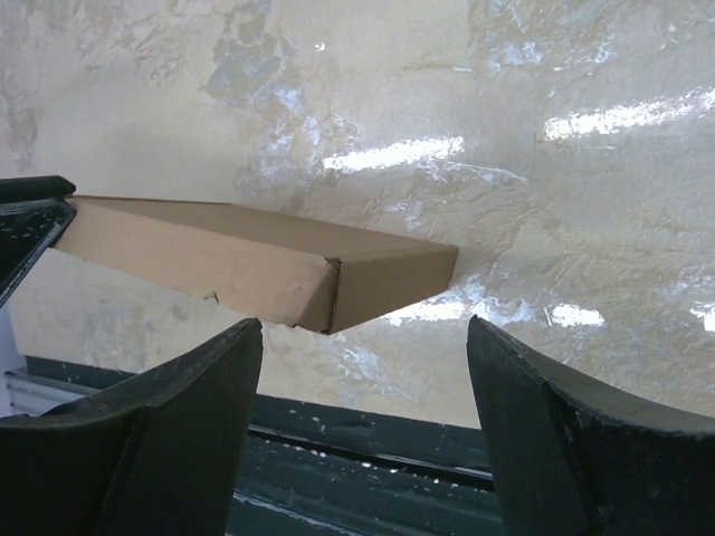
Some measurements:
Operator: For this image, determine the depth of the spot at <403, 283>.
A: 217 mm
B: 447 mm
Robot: A
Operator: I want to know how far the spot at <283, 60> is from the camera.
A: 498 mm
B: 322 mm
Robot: B
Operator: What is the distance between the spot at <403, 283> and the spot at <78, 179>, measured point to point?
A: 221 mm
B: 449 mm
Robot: B
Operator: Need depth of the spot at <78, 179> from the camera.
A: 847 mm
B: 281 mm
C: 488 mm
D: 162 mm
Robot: C
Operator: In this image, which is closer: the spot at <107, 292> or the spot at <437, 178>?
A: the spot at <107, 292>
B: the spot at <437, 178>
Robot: B
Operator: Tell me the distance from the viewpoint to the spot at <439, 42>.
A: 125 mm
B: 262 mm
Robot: B
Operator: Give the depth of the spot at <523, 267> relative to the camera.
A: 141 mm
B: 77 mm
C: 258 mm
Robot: C
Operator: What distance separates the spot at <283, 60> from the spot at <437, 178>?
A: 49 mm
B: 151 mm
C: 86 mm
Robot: B
